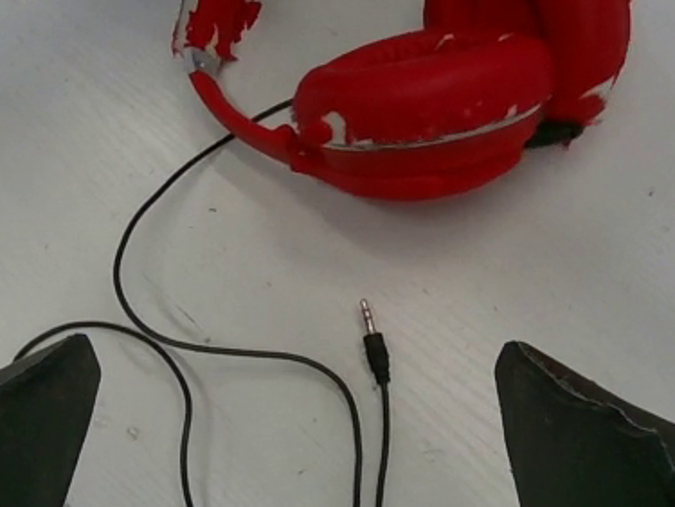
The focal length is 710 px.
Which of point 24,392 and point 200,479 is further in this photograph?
point 200,479

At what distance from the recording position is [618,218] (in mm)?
292

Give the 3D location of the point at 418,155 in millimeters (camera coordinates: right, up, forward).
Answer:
(27, 33, 237)

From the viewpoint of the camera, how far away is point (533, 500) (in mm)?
128

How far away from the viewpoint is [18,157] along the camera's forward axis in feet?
1.10

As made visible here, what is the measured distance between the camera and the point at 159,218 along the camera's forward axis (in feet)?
1.04

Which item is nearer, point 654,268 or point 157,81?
point 654,268

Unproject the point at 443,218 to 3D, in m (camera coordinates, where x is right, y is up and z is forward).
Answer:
(0.045, 0.015, 0.301)

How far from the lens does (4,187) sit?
0.33m

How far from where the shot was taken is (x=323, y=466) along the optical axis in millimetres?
273

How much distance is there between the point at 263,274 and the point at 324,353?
0.04 meters

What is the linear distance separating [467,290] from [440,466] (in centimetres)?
7.1

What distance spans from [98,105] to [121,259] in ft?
0.27

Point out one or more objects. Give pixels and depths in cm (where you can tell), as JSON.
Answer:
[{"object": "headphones", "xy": [468, 54], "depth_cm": 23.3}, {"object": "black cable", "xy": [377, 351]}]

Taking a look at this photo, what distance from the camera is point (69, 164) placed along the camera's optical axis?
0.33 meters

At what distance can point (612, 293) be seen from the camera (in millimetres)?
282

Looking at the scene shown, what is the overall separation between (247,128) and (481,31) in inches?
3.96

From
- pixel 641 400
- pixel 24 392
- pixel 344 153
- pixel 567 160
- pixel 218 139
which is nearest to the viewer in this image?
pixel 24 392
